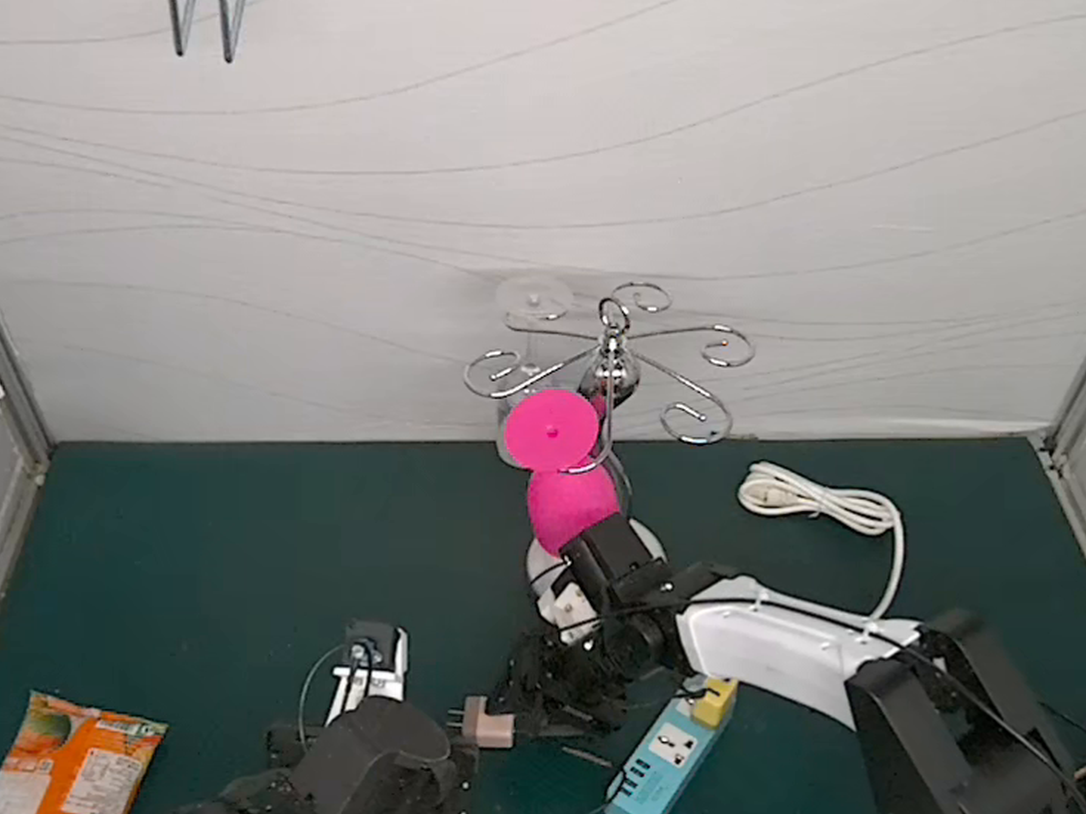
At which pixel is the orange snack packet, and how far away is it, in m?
(65, 786), 0.935 m
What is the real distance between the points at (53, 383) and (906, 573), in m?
0.94
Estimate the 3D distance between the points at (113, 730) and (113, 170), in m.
0.52
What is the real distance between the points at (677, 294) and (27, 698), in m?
0.70
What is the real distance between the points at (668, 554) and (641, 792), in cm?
27.7
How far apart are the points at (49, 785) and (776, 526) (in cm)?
75.0
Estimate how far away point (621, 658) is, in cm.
86.4
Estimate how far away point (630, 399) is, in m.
0.92
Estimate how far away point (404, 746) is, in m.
0.57
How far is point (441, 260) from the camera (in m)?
1.11
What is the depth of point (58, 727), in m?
0.97
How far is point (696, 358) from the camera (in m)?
0.90
